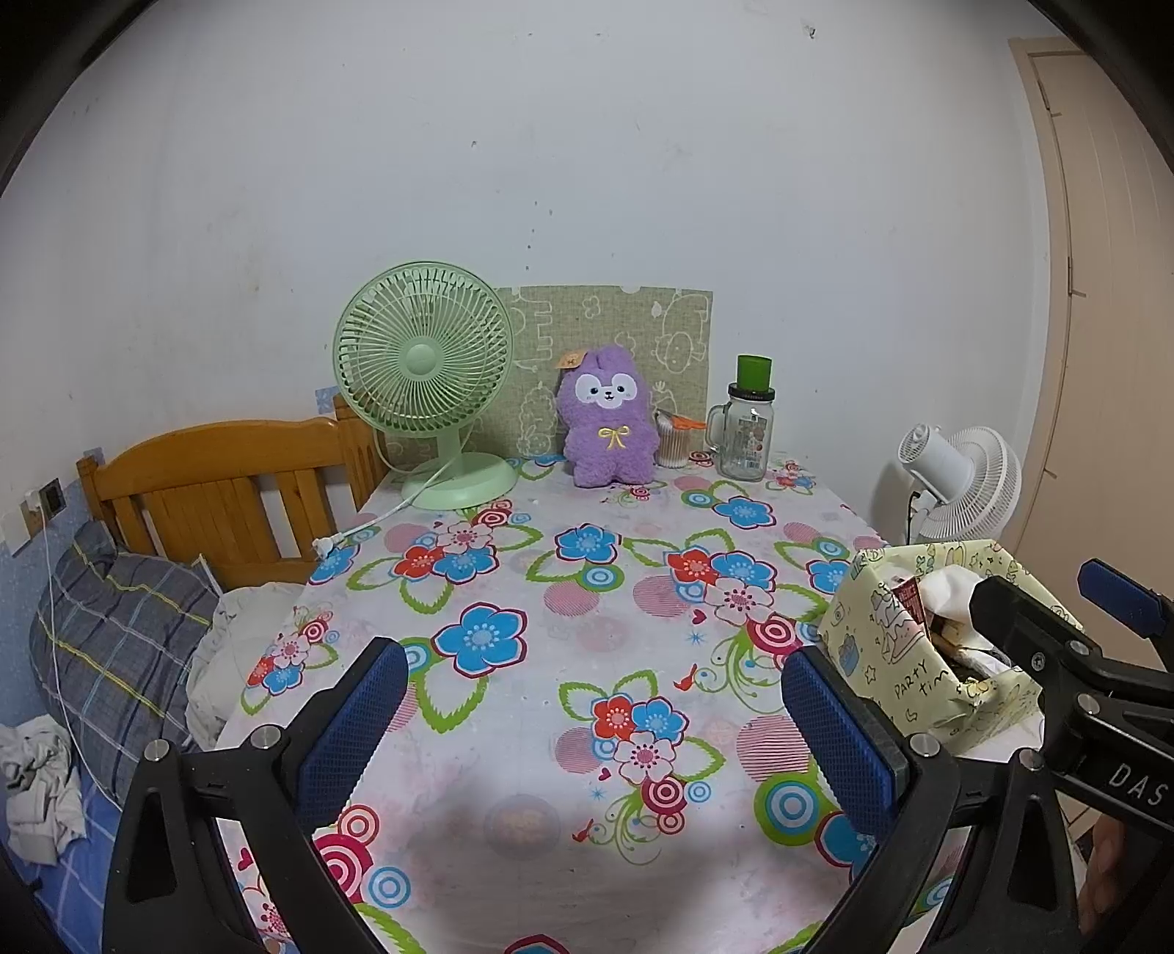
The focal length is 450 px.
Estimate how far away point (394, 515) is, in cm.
57.4
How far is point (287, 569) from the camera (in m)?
0.775
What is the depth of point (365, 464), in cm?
69.4
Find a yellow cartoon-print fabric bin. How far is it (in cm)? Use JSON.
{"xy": [878, 647], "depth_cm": 26.2}
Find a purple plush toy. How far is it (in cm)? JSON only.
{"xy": [613, 439], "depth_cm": 62.8}
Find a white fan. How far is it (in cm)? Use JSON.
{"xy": [968, 472], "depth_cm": 65.4}
